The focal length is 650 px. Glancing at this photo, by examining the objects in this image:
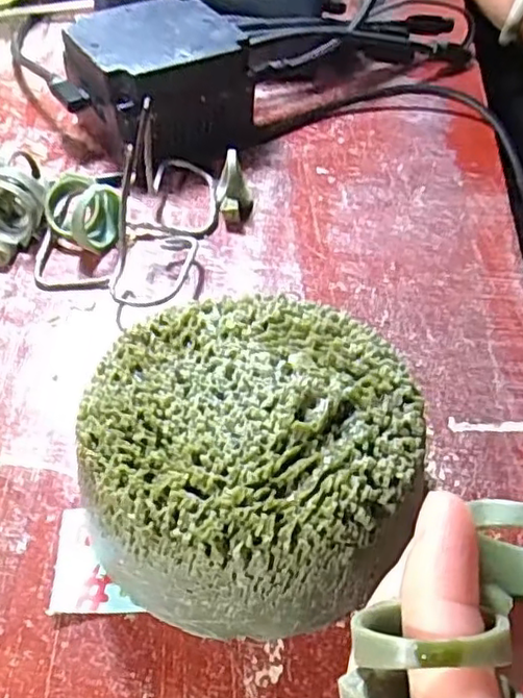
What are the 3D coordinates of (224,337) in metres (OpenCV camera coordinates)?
(-0.012, -0.003, 0.212)

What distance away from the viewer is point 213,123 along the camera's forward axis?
14.37 inches

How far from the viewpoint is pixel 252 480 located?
0.554 feet

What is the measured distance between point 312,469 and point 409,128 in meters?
0.28

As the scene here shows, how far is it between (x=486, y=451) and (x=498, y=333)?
0.209 feet

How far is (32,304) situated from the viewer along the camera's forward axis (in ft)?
0.94

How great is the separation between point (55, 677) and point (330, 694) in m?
0.08

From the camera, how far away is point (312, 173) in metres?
0.36

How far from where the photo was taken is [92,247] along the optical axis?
0.31m

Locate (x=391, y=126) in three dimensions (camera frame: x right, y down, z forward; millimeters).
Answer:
(74, -122, 400)

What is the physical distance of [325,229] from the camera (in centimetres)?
32.8

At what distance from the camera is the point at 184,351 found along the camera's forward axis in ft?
0.67

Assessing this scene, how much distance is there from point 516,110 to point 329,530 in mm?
553

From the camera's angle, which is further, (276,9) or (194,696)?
(276,9)

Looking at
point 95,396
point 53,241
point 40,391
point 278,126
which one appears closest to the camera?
point 95,396

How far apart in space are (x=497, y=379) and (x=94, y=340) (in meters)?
0.16

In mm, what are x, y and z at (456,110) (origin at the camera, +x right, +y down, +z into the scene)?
(114, -135, 413)

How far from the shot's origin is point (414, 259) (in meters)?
0.31

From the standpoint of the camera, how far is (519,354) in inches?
10.58

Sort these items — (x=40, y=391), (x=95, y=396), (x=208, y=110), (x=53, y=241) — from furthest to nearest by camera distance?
(x=208, y=110) > (x=53, y=241) > (x=40, y=391) > (x=95, y=396)

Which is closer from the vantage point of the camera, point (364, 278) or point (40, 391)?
point (40, 391)

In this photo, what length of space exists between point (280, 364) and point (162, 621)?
8.4 cm

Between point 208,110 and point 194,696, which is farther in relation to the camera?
point 208,110
